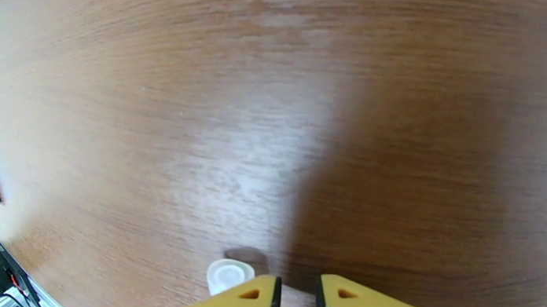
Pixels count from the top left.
**Question:** Align with the small white pen cap @ 229,275: left or right?
1: left
2: right
**Answer:** 1

**Question:** What distance is the small white pen cap @ 229,275 from the camera at?
1: 4.7 cm
2: 2.3 cm
3: 9.8 cm
**Answer:** 3

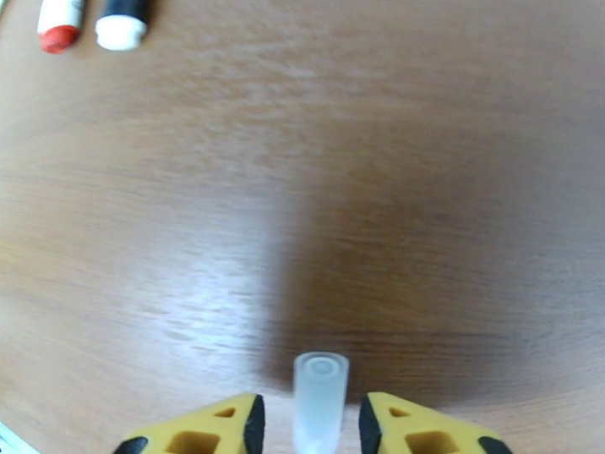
**Question:** What distance is the cap @ 319,388 from the camera at?
1: 18.2 cm
2: 10.5 cm
3: 31.6 cm
4: 54.8 cm
**Answer:** 2

